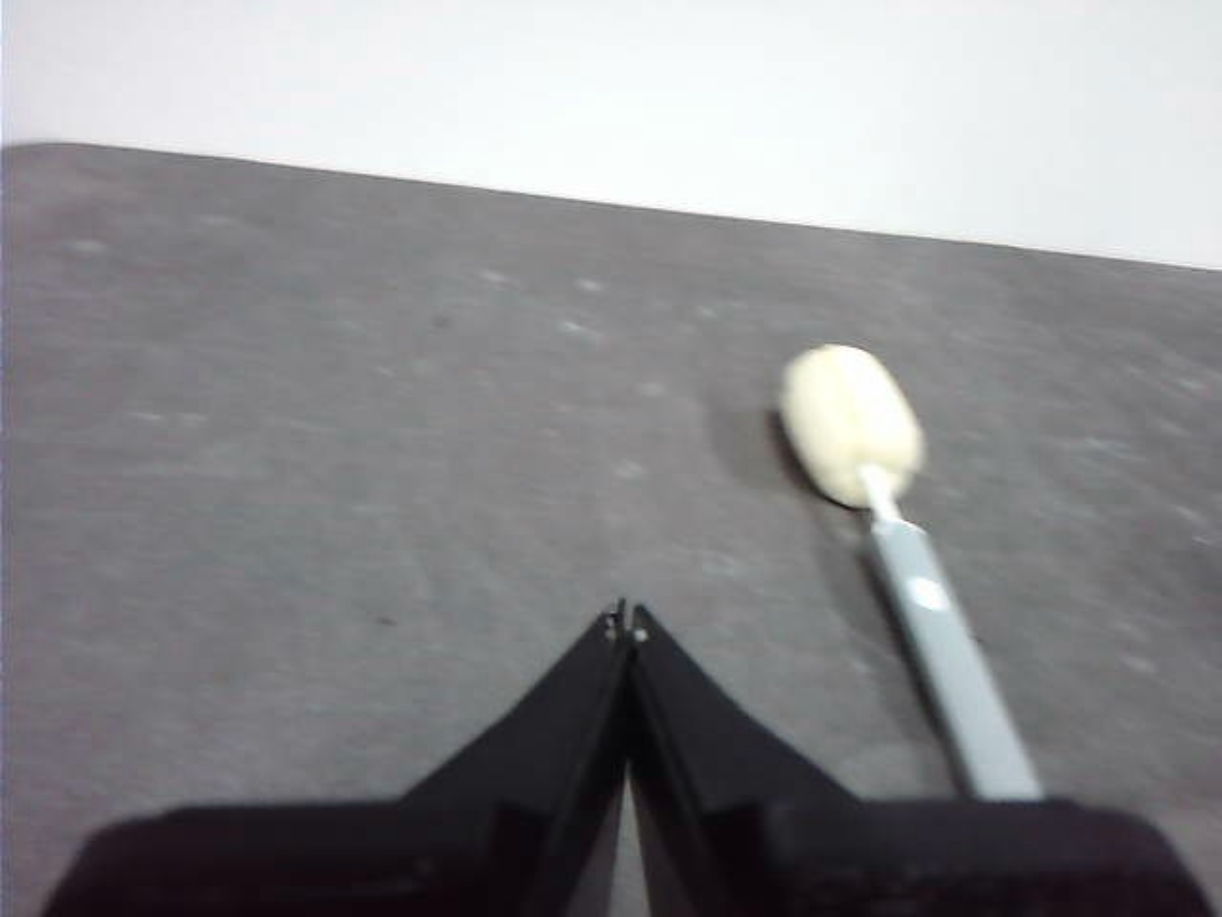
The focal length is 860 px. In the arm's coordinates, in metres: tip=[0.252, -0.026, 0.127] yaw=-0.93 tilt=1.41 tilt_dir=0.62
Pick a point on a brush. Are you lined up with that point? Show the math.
Brush: pixel (898, 537)
Going straight down, the gripper lands: below the image
Offset right in the image ≈ 0.123 m
Offset up in the image ≈ 0.178 m
Image right, in the arm's axes = (cos(yaw), sin(yaw)) = (cos(-0.93), sin(-0.93)) = (0.598, -0.802)
Image up, in the arm's axes = (-sin(yaw), cos(yaw)) = (0.802, 0.598)
Move = offset right × image right + offset up × image up = 0.123 × (0.598, -0.802) + 0.178 × (0.802, 0.598) = (0.216, 0.008) m
Goal = tip + move = (0.252, -0.026) + (0.216, 0.008) = (0.468, -0.018) m
Length of the move = √(0.216² + 0.008²) = 0.216 m
Lined up (within 0.02 m)? 0.216 ≥ 0.02, so no
